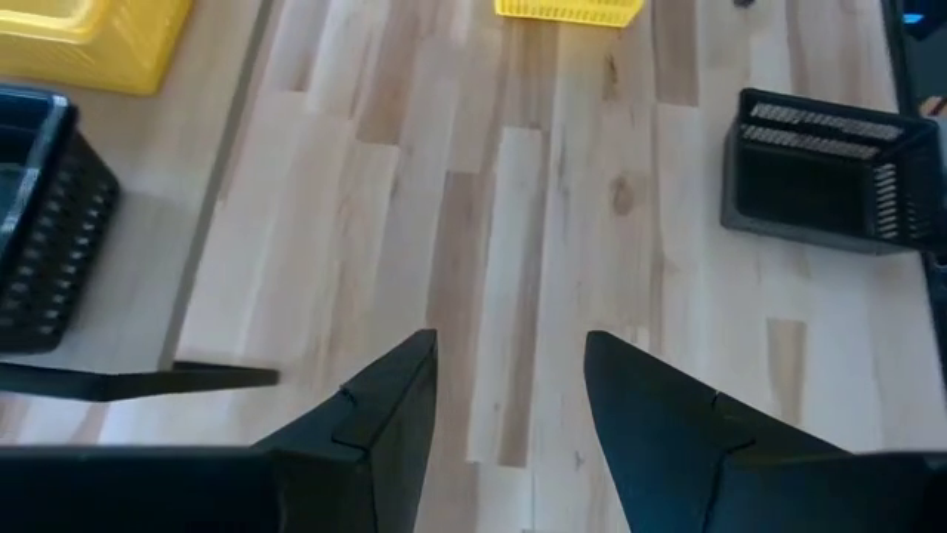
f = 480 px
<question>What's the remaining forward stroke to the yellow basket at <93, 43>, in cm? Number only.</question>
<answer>14.1</answer>
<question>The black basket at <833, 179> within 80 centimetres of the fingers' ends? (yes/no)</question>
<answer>Yes</answer>
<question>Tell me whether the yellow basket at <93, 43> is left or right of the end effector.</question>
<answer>left</answer>
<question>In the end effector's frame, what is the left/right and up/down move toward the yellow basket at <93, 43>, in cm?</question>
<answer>18.5 to the left, 7.9 up</answer>
